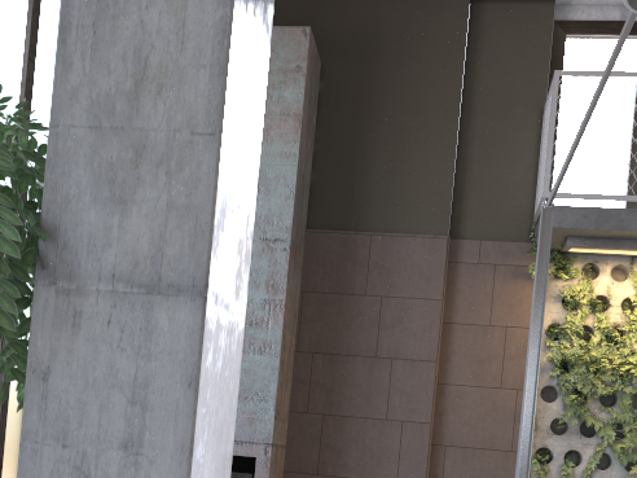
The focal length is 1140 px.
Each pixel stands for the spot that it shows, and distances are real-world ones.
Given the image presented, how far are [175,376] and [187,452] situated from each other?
172mm

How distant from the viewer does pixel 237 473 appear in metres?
8.68

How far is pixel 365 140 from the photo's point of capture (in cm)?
977

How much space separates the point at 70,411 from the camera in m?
2.50

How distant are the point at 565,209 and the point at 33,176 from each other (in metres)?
6.43

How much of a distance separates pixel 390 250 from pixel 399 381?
1076 millimetres

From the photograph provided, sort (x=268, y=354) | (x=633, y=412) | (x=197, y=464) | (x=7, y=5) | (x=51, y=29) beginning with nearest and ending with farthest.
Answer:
(x=197, y=464) < (x=7, y=5) < (x=51, y=29) < (x=268, y=354) < (x=633, y=412)

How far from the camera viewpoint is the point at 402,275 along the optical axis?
31.2 ft

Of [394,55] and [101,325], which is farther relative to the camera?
[394,55]

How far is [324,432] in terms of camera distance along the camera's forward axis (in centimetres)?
933

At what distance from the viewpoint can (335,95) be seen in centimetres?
988

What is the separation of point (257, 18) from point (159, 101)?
434mm

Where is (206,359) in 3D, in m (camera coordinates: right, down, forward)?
(-0.25, 0.27, 2.55)

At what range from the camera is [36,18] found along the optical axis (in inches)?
288

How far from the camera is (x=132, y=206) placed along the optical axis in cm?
257

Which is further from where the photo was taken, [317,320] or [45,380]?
[317,320]

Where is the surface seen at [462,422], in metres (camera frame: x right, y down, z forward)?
(1.18, 1.50, 9.35)

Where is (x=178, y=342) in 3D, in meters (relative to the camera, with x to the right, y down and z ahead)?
(-0.31, 0.23, 2.50)

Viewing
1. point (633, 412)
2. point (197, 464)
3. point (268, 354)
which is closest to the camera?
point (197, 464)

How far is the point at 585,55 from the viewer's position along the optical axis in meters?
9.99

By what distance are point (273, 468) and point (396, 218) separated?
2.33 m

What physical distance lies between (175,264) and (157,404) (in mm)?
314

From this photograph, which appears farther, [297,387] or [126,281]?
[297,387]
